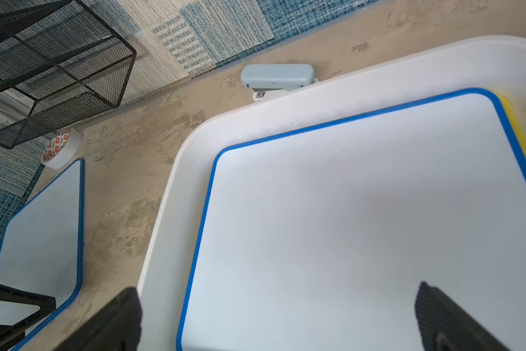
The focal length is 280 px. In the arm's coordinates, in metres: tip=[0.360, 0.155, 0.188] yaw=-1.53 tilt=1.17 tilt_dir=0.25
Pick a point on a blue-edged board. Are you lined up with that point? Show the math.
Blue-edged board: at (340, 237)
Spot straight below the gripper: (377, 349)
Error right in the picture ≈ -0.016 m
Error up in the picture ≈ 0.078 m
Picture right, in the arm's axes = (cos(yaw), sin(yaw)) = (cos(-1.53), sin(-1.53)) = (0.041, -0.999)
Picture up, in the arm's axes = (-sin(yaw), cos(yaw)) = (0.999, 0.041)
Move = error right * picture right + error up * picture up = -0.016 * (0.041, -0.999) + 0.078 * (0.999, 0.041) = (0.077, 0.019) m
New position = tip + move = (0.360, 0.155) + (0.077, 0.019) = (0.437, 0.174) m
Length of the move = sqrt(0.077^2 + 0.019^2) = 0.079 m
Lined up (within 0.02 m)? 0.079 >= 0.02, so no
